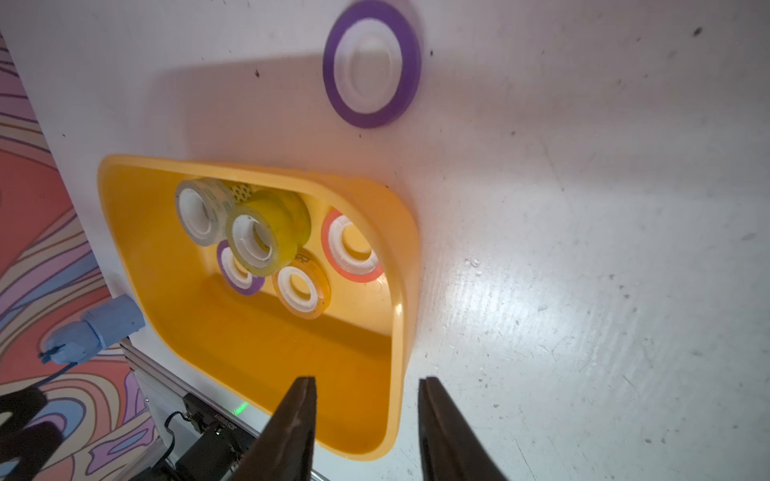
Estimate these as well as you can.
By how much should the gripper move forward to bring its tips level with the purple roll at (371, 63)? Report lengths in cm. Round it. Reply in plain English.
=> The forward offset of the purple roll at (371, 63) from the gripper's fingertips along the gripper's axis is 11 cm.
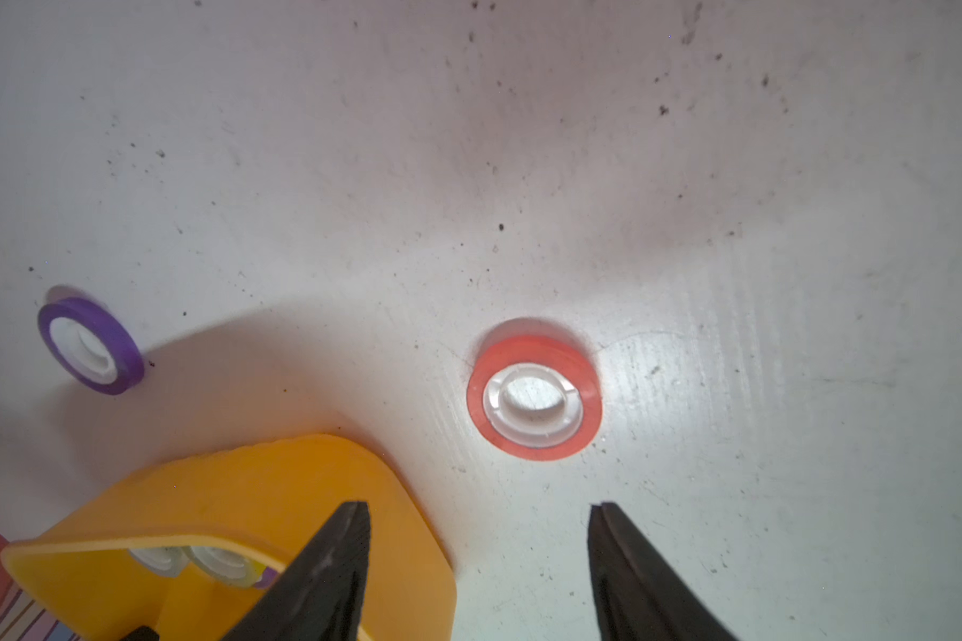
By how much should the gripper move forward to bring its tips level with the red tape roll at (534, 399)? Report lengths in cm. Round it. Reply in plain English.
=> The forward offset of the red tape roll at (534, 399) from the gripper's fingertips along the gripper's axis is 6 cm.
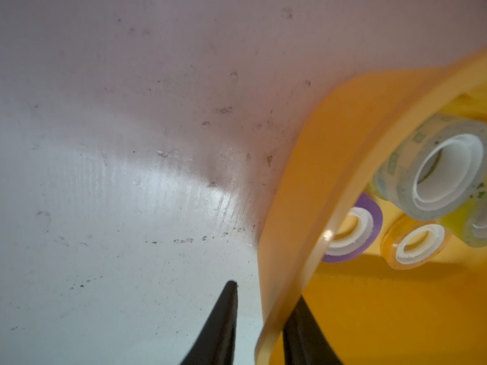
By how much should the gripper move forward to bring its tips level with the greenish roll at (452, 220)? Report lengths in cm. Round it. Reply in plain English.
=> The forward offset of the greenish roll at (452, 220) from the gripper's fingertips along the gripper's axis is 3 cm.
